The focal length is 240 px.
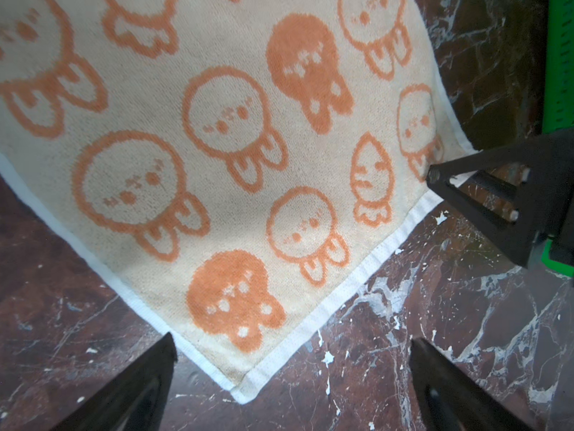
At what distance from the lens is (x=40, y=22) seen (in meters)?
0.110

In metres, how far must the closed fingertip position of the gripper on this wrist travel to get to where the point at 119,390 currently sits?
0.054

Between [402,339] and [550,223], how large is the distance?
133 millimetres

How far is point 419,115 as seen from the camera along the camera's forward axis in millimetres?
184

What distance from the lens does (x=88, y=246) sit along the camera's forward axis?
12.6cm

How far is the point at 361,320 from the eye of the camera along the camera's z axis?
0.189 metres

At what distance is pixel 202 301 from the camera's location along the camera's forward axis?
146mm

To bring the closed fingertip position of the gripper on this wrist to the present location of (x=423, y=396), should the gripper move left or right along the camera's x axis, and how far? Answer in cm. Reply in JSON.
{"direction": "right", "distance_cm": 4.7}

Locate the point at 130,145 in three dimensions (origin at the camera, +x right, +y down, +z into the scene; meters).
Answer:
(-0.081, -0.034, 0.127)

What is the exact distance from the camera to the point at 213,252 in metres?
0.146

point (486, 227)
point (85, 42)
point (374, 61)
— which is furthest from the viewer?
point (374, 61)

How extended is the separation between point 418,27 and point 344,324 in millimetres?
212

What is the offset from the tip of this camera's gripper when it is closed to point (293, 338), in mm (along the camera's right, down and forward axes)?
(4, 29, 75)

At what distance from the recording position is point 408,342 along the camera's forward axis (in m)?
0.208

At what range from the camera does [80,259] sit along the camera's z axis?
0.126m

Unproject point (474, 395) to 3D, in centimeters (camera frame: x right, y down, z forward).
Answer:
(5.0, 4.5, 6.3)

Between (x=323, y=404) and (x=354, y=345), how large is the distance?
0.048 meters

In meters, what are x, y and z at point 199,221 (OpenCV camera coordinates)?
(-0.051, 0.003, 0.141)

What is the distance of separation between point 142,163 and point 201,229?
0.045 meters

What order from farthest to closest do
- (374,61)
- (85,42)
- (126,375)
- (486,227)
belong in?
(374,61), (486,227), (85,42), (126,375)

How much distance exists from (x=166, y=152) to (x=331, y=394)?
0.197 metres

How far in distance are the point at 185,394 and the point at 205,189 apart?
119mm

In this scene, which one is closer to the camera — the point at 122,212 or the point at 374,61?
the point at 122,212

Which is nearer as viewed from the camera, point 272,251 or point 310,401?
point 272,251

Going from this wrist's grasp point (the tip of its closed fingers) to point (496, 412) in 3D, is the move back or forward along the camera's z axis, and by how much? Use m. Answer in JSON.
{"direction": "back", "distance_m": 0.036}

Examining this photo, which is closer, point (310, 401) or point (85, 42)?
point (85, 42)

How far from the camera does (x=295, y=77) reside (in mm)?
150
